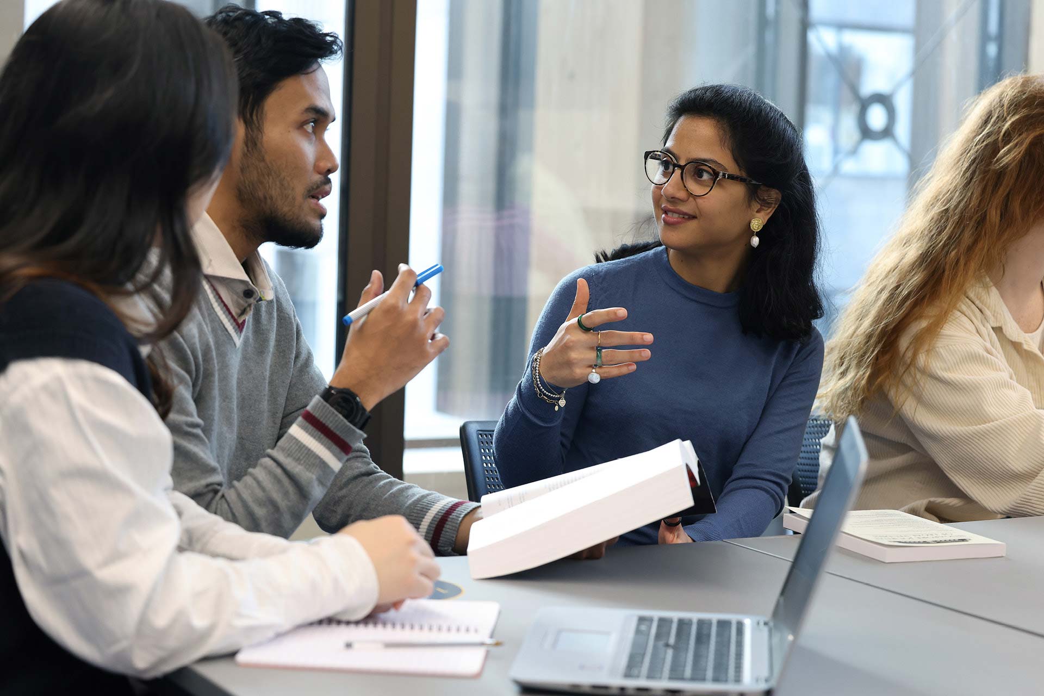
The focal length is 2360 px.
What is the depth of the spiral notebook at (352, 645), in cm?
223.2
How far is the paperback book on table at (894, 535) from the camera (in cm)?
275.0
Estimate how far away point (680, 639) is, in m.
2.230
